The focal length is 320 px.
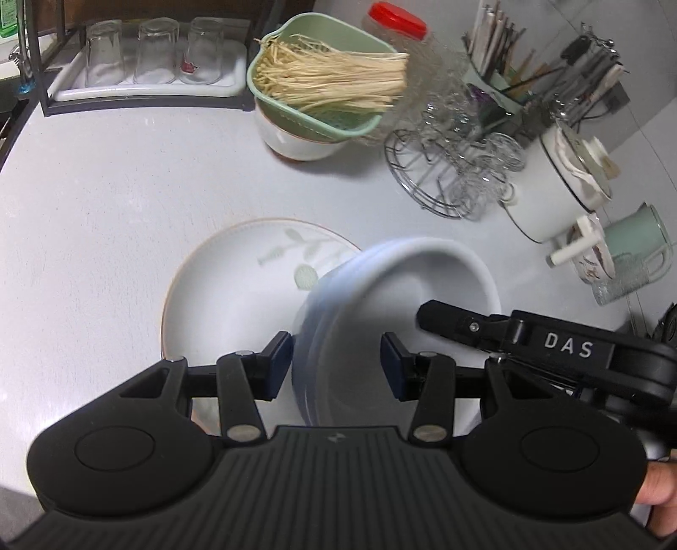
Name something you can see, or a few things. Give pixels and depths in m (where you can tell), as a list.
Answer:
- white bowl [405,288]: 0.169 m
- white pot [562,186]: 0.398 m
- leaf-patterned plate [236,288]: 0.242 m
- green mug [635,236]

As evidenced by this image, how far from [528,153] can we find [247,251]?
1.604 ft

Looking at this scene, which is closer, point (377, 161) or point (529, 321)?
point (529, 321)

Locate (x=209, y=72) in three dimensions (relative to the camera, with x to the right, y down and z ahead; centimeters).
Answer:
(-16.5, -24.9, 32.8)

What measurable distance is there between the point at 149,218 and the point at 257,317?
0.137 metres

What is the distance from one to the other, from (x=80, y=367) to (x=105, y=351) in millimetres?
28

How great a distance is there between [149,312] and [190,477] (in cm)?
21.6

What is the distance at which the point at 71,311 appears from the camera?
0.188 meters

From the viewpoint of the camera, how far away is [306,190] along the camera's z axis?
33.7 cm

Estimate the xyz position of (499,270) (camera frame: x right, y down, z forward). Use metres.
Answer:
(0.238, 0.006, 0.425)

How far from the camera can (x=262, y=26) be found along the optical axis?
0.256 metres

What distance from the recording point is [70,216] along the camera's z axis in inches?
8.40

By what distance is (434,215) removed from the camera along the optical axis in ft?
1.345

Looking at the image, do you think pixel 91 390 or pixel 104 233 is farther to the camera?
pixel 104 233

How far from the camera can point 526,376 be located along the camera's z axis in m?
0.081

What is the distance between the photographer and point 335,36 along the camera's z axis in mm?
276

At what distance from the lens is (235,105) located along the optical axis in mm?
343

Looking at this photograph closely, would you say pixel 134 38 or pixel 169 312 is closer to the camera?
pixel 169 312
